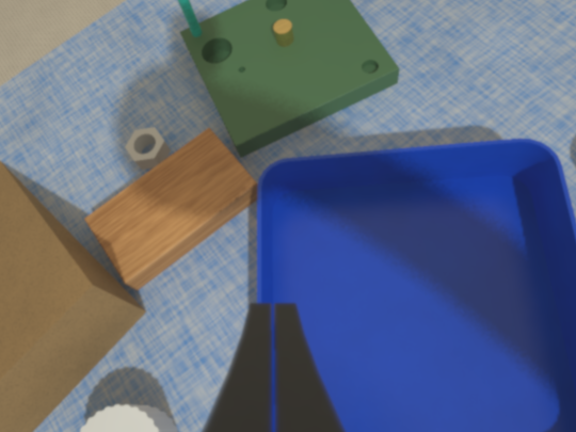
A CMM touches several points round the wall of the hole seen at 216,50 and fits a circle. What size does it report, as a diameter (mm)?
24 millimeters
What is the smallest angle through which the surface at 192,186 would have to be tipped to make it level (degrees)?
0°
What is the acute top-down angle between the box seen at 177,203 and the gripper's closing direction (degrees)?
37°
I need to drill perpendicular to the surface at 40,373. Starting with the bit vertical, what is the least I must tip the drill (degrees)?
90°
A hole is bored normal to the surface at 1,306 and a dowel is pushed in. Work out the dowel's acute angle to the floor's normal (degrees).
22°
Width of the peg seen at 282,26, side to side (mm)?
13 millimeters
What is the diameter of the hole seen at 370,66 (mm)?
12 millimeters
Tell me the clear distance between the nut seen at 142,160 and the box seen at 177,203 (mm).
11 millimeters
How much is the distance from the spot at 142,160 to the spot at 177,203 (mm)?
50 millimeters
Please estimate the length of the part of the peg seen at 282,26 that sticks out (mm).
13 millimeters
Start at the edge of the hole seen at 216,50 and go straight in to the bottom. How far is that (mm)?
15 millimeters
